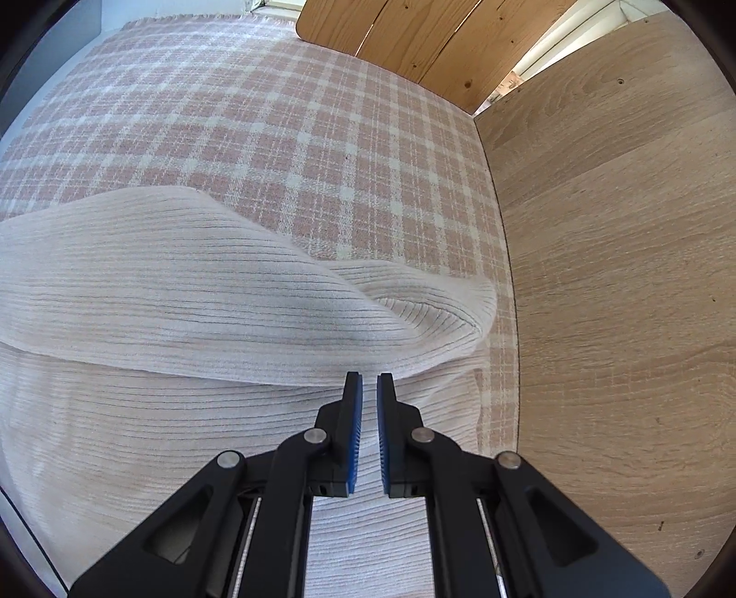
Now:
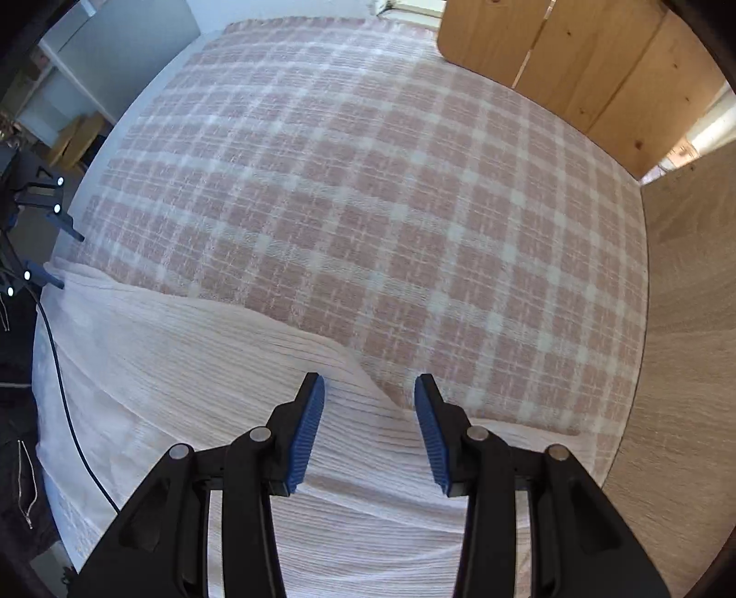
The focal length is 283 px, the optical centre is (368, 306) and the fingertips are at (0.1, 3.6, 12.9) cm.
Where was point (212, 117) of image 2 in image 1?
[108, 87]
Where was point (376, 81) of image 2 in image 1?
[244, 54]
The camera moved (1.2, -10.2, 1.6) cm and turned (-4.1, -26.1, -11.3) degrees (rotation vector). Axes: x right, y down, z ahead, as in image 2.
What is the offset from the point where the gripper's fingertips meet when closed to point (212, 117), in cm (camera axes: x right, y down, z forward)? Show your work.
Match in image 1: (108, 87)
Lens distortion: too large to triangulate
Depth by eye ≈ 16.2 cm
Right of the camera ≈ -12.5 cm
Down from the camera ≈ -15.1 cm
Offset = (right, down, depth) − fingertips = (-12.5, -15.1, 16.2) − (0.1, 3.6, 12.9) = (-12.6, -18.7, 3.3) cm
Between the fingers? no
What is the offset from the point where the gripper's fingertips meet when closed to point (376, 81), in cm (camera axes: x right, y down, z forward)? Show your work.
Match in image 1: (244, 54)
Lens distortion: too large to triangulate
Depth by eye ≈ 16.7 cm
Right of the camera ≈ 0.6 cm
Down from the camera ≈ -17.3 cm
Offset = (right, down, depth) − fingertips = (0.6, -17.3, 16.7) − (0.1, 3.6, 12.9) = (0.5, -20.9, 3.8) cm
Between the fingers? no
